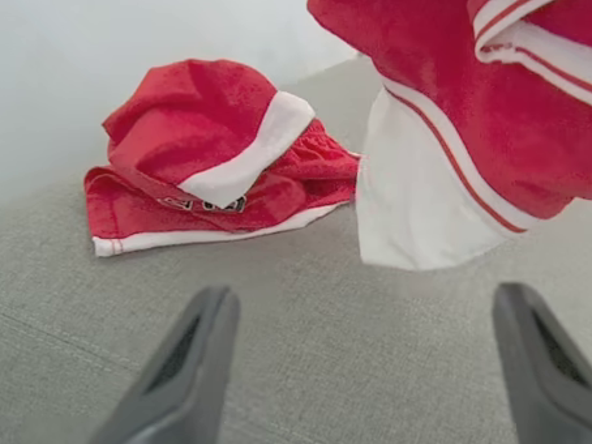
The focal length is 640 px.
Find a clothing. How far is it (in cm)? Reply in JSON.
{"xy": [224, 170], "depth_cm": 40.2}
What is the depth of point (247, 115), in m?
0.410
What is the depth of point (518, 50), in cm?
26.8
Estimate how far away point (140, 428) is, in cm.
7.6
